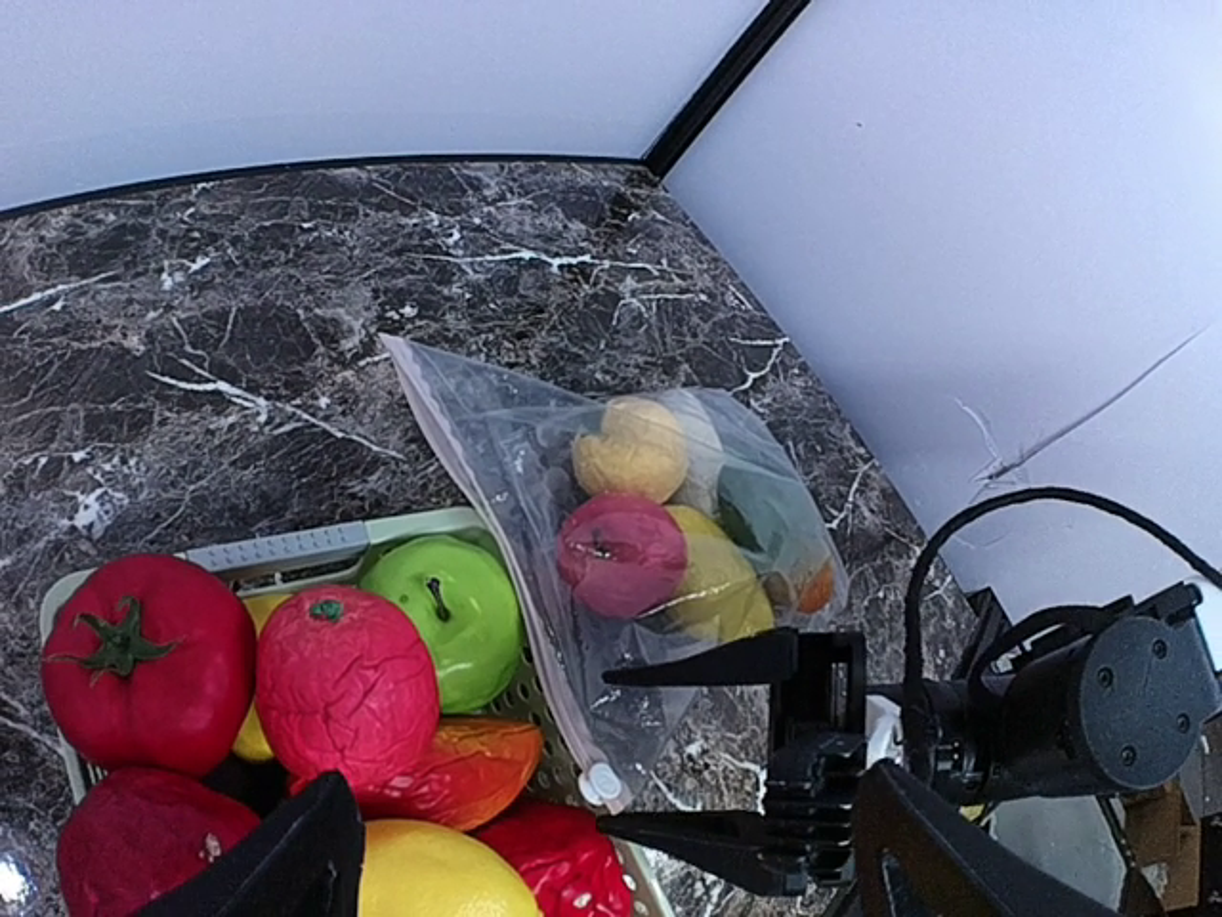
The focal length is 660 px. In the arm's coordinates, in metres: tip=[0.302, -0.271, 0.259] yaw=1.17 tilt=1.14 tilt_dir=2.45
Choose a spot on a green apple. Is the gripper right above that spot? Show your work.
Green apple: pixel (447, 583)
Spot straight below the gripper: (397, 836)
Offset right in the image ~ 0.014 m
Offset up in the image ~ 0.104 m
Image right, in the arm's axes = (cos(yaw), sin(yaw)) = (cos(1.17), sin(1.17)) = (0.390, 0.921)
Image up, in the arm's axes = (-sin(yaw), cos(yaw)) = (-0.921, 0.390)
Move = offset right * image right + offset up * image up = 0.014 * (0.390, 0.921) + 0.104 * (-0.921, 0.390) = (-0.090, 0.053) m
Target = tip + move = (0.302, -0.271) + (-0.090, 0.053) = (0.212, -0.218) m
Distance to move = sqrt((-0.090)**2 + 0.053**2) = 0.104 m
Lined up (within 0.02 m)? 0.104 >= 0.02, so no
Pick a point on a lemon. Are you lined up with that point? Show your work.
Lemon: pixel (426, 870)
Spot straight below the gripper: (397, 836)
Offset right in the image ~ 0.009 m
Offset up in the image ~ -0.011 m
Image right, in the arm's axes = (cos(yaw), sin(yaw)) = (cos(1.17), sin(1.17)) = (0.390, 0.921)
Image up, in the arm's axes = (-sin(yaw), cos(yaw)) = (-0.921, 0.390)
Move = offset right * image right + offset up * image up = 0.009 * (0.390, 0.921) + (-0.011) * (-0.921, 0.390) = (0.014, 0.004) m
Target = tip + move = (0.302, -0.271) + (0.014, 0.004) = (0.316, -0.267) m
Distance to move = sqrt(0.014**2 + 0.004**2) = 0.015 m
Lined up (within 0.02 m)? 0.015 < 0.02, so yes
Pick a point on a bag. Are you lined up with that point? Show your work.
Bag: pixel (659, 530)
Spot straight below the gripper: (397, 836)
Offset right in the image ~ 0.141 m
Offset up in the image ~ 0.180 m
Image right, in the arm's axes = (cos(yaw), sin(yaw)) = (cos(1.17), sin(1.17)) = (0.390, 0.921)
Image up, in the arm's axes = (-sin(yaw), cos(yaw)) = (-0.921, 0.390)
Move = offset right * image right + offset up * image up = 0.141 * (0.390, 0.921) + 0.180 * (-0.921, 0.390) = (-0.111, 0.200) m
Target = tip + move = (0.302, -0.271) + (-0.111, 0.200) = (0.191, -0.071) m
Distance to move = sqrt((-0.111)**2 + 0.200**2) = 0.229 m
Lined up (within 0.02 m)? 0.229 >= 0.02, so no
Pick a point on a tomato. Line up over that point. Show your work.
Tomato: pixel (149, 644)
Spot straight below the gripper: (397, 836)
Offset right in the image ~ -0.090 m
Offset up in the image ~ 0.041 m
Image right, in the arm's axes = (cos(yaw), sin(yaw)) = (cos(1.17), sin(1.17)) = (0.390, 0.921)
Image up, in the arm's axes = (-sin(yaw), cos(yaw)) = (-0.921, 0.390)
Move = offset right * image right + offset up * image up = -0.090 * (0.390, 0.921) + 0.041 * (-0.921, 0.390) = (-0.073, -0.067) m
Target = tip + move = (0.302, -0.271) + (-0.073, -0.067) = (0.229, -0.338) m
Distance to move = sqrt((-0.073)**2 + (-0.067)**2) = 0.099 m
Lined up already (within 0.02 m)? 0.099 >= 0.02, so no
